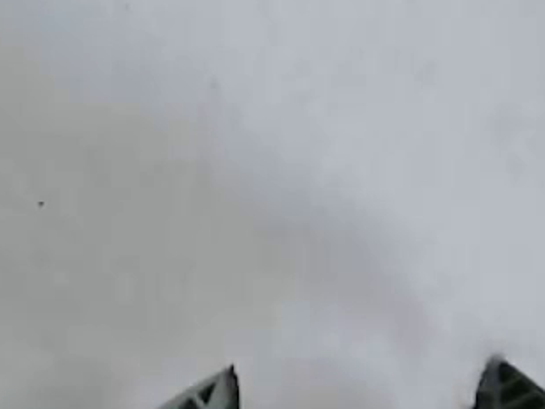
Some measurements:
Depth estimate for the spot at (x=174, y=188), please. Measure in centimetres. Number only.
=> 14.5
If I'm looking through this camera, how far away is the spot at (x=75, y=372)? Measure in centimetres. Number only.
=> 14.6
How far away from the viewer does the spot at (x=365, y=142) sit? Measure in centimetres. Number only.
=> 14.5
